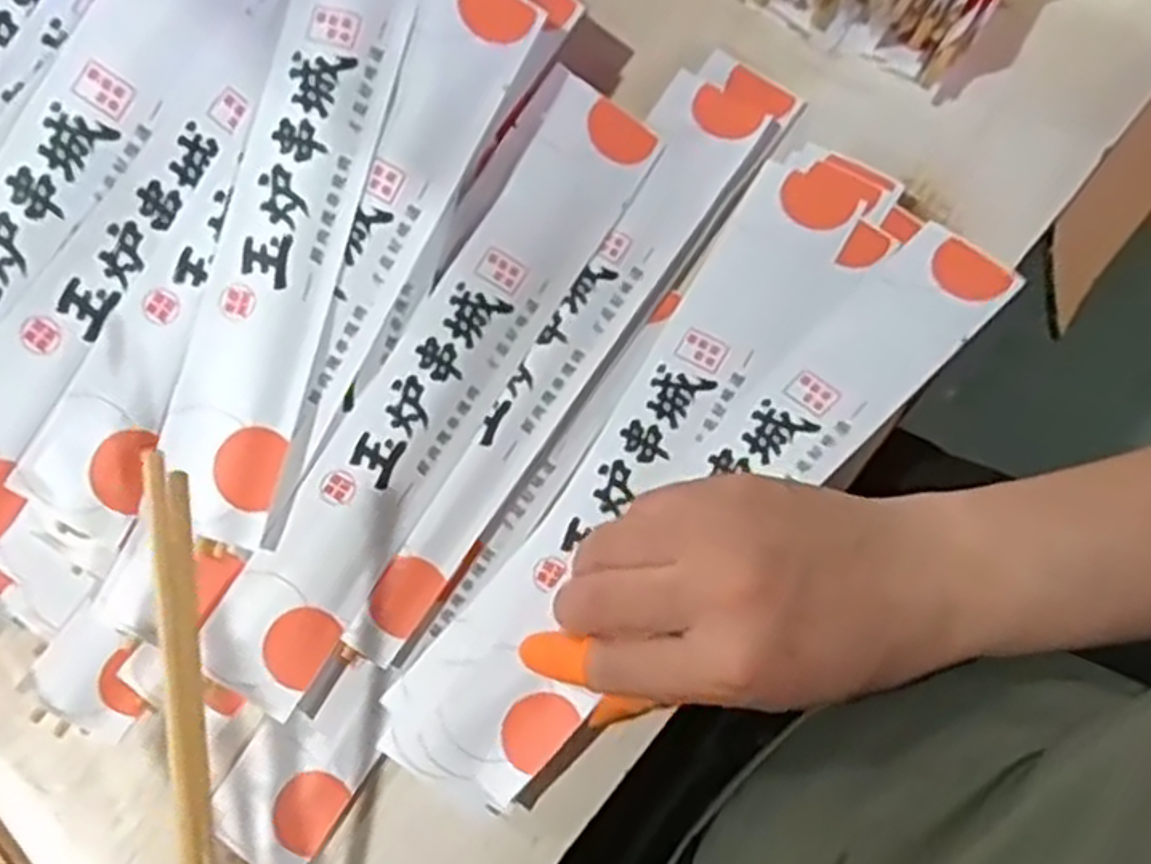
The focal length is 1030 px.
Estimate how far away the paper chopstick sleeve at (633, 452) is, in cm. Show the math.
Endpoints: (861, 178), (433, 778)
Physical span ≈ 28.3 cm
Span in pixels = √((861 − 433)² + (778 − 178)²) = 737 px
Depth = focal length × physical span / span in pixels = 1030 × 28.3 / 737 = 39.6 cm
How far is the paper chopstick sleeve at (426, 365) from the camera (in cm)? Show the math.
Endpoints: (618, 107), (233, 692)
Physical span ≈ 27.3 cm
Span in pixels = √((618 − 233)² + (692 − 107)²) = 700 px
Depth = focal length × physical span / span in pixels = 1030 × 27.3 / 700 = 40.2 cm
